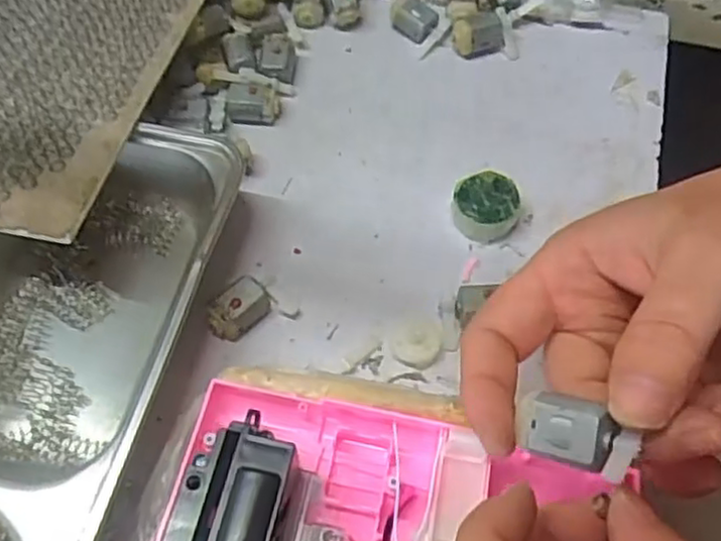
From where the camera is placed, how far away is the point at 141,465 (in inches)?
11.56

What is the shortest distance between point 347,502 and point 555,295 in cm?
10.8

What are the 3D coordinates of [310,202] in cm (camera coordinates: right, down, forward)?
(-2.6, -3.5, 36.4)

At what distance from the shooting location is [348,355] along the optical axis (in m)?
0.321

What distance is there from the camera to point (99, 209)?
1.141 ft

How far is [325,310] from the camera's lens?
334mm

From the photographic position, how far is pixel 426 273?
0.347m

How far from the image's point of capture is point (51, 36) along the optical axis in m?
0.357

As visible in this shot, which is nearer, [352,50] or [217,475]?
[217,475]

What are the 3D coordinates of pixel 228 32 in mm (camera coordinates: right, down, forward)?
(-75, -135, 401)

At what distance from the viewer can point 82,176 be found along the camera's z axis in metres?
0.309

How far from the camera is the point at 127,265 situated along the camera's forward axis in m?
0.336

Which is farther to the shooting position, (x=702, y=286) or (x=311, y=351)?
(x=311, y=351)

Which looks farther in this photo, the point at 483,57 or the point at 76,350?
the point at 483,57

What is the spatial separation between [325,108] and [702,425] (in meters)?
0.271

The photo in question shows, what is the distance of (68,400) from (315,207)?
14.8 centimetres

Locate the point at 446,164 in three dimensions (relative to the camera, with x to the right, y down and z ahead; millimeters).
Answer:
(46, -58, 381)

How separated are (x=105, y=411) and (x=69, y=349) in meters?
0.037

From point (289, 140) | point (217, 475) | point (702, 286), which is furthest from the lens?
point (289, 140)

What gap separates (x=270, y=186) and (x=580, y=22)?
0.719 feet

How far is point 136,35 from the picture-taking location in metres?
0.360

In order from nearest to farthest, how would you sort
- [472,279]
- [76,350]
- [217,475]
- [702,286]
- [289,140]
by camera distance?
[702,286]
[217,475]
[76,350]
[472,279]
[289,140]

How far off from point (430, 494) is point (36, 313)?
7.67 inches
